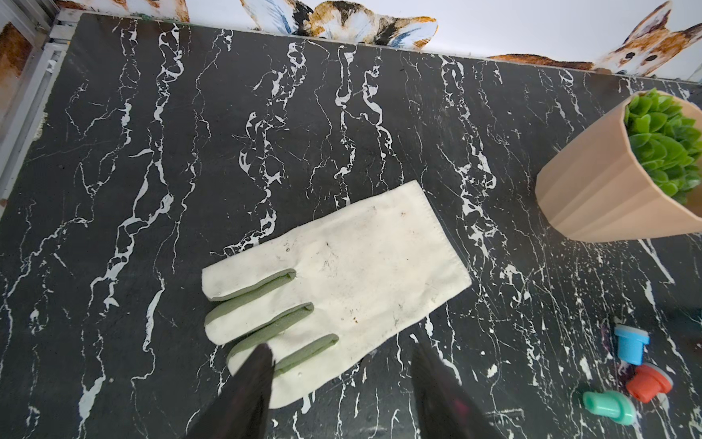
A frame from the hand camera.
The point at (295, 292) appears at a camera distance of 26.2 centimeters.
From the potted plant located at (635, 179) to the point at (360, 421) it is 31.7 centimeters.
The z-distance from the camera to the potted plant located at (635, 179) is 24.2 centimeters.
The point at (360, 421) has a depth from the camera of 25.0 centimeters.
